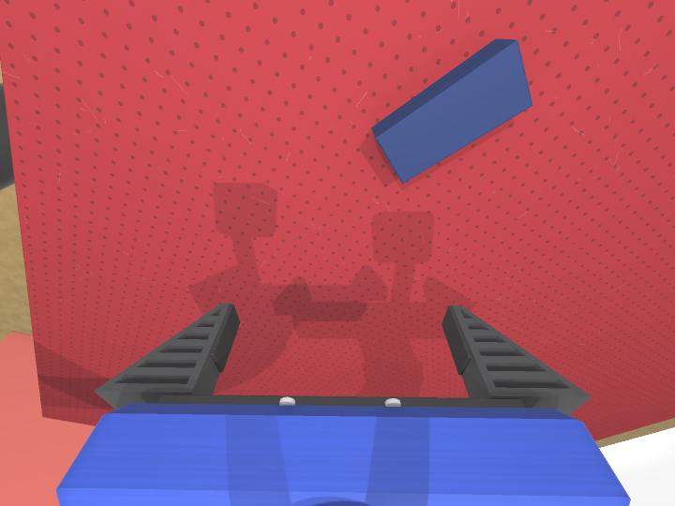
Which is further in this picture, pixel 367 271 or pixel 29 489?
pixel 29 489

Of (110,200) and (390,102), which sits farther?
(110,200)

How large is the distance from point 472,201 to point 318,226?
4.73 inches

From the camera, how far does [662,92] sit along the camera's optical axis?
0.537 feet

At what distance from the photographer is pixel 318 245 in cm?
23.4

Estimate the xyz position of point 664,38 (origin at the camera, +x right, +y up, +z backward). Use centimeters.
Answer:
(17.5, 11.5, -14.8)

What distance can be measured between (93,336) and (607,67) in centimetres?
50.2

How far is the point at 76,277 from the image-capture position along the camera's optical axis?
0.840 feet

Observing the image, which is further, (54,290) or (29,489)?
(29,489)

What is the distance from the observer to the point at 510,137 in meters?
0.179

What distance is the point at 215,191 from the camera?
0.202 m

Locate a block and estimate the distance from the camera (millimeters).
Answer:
(456,110), 147 millimeters

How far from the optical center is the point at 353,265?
0.815ft

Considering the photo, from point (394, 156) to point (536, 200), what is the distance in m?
0.127

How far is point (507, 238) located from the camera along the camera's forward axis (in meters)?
0.230

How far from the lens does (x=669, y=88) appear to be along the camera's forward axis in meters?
0.162

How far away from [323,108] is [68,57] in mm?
142

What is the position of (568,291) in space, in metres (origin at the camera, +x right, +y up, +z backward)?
(0.228, -0.038, -0.272)
